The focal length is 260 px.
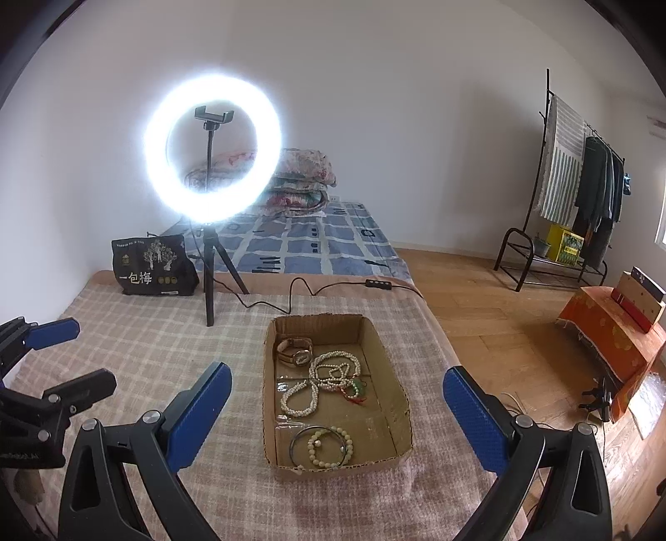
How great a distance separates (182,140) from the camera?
0.96 metres

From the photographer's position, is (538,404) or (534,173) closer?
(538,404)

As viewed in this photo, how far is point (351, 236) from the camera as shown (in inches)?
41.31

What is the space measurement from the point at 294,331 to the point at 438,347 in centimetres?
27.5

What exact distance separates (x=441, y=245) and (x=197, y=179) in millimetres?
1701

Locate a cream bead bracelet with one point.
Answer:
[331, 447]

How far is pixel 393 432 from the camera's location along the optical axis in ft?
0.99

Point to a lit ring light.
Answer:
(212, 150)

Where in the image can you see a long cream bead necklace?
[329,375]

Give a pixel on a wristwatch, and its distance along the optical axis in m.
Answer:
(298, 352), 0.391 m

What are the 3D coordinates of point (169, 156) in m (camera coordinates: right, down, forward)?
(-0.314, -0.251, 0.362)

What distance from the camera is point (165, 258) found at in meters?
0.50

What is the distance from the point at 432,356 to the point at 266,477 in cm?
34.7

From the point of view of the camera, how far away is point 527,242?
1.60 m

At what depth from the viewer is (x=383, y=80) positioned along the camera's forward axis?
47.49 inches

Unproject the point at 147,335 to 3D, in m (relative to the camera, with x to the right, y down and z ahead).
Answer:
(-0.380, 0.093, 0.413)

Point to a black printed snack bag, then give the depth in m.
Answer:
[156, 266], 0.504 m

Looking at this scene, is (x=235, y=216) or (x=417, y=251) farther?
(x=417, y=251)

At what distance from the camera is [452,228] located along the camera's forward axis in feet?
5.80

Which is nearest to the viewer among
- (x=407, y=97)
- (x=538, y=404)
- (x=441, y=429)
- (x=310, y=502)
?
(x=310, y=502)

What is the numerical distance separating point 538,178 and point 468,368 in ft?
4.74

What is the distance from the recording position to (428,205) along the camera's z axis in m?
1.68
